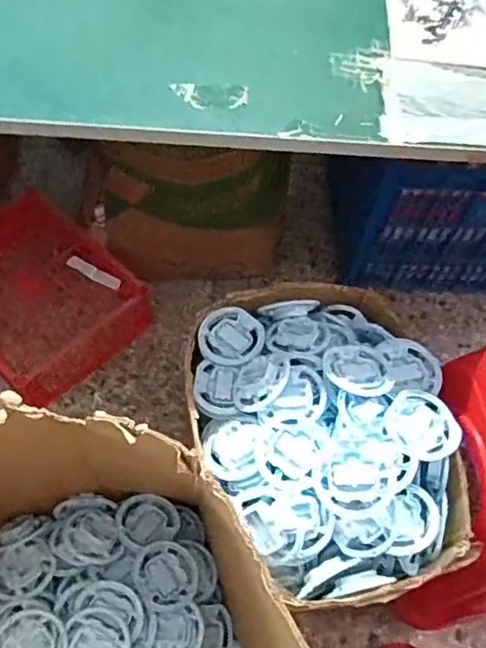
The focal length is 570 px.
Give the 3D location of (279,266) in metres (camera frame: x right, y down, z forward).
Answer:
(0.104, -0.164, 1.639)

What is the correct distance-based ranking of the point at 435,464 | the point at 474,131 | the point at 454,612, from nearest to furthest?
the point at 474,131 → the point at 435,464 → the point at 454,612

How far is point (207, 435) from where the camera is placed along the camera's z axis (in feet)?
2.923

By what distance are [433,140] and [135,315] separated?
35.33 inches

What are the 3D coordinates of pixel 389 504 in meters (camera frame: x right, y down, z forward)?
(0.200, 0.247, 0.777)

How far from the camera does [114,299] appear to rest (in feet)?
4.744

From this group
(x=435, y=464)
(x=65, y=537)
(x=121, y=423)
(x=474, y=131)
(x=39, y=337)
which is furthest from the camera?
(x=39, y=337)

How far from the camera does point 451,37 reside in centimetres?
82.2

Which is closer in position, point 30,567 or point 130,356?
point 30,567

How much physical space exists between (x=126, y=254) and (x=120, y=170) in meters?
0.267

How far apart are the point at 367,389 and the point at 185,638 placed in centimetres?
48.8

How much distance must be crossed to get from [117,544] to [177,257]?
0.778 metres

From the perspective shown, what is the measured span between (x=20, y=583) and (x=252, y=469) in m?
0.427

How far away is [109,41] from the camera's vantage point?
87.9 centimetres

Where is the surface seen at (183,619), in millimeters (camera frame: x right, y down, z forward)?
(-95, 470, 894)

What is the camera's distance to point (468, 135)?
0.716 m

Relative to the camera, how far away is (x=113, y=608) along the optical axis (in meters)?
0.888

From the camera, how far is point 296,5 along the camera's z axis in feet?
3.063

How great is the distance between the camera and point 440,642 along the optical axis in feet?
3.750

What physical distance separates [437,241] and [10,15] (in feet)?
3.453

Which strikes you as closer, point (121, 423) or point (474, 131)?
point (121, 423)

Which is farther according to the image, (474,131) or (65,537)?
(65,537)

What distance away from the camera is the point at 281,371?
87.2 cm
